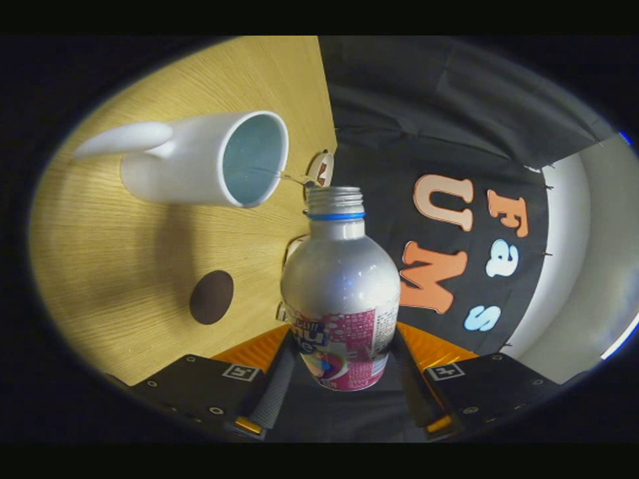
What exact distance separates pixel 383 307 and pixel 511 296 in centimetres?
111.5

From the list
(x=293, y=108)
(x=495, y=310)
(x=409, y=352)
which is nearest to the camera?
(x=409, y=352)

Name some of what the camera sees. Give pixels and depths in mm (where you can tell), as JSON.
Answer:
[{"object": "bottle", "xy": [340, 292], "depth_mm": 90}, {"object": "cup", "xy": [206, 159]}, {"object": "table", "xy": [127, 266]}]

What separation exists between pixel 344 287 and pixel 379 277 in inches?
0.70

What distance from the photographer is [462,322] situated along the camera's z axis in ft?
2.352

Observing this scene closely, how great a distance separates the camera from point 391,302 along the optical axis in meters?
0.097

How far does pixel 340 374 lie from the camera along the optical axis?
10.4 centimetres

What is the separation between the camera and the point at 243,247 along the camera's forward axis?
0.410 metres

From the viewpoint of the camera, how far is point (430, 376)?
0.056m

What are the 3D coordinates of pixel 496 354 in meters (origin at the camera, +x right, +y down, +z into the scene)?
(0.079, 0.070, 0.055)

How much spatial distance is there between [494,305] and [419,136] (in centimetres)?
112.3

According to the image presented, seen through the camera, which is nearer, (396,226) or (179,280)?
(179,280)

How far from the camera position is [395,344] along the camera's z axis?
0.108m

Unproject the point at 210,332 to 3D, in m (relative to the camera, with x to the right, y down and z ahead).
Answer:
(-0.203, 0.205, 0.303)

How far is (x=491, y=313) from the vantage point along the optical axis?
698 mm

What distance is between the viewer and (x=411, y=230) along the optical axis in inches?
32.60

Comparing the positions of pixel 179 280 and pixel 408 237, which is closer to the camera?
pixel 179 280

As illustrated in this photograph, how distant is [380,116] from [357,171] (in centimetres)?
41.8
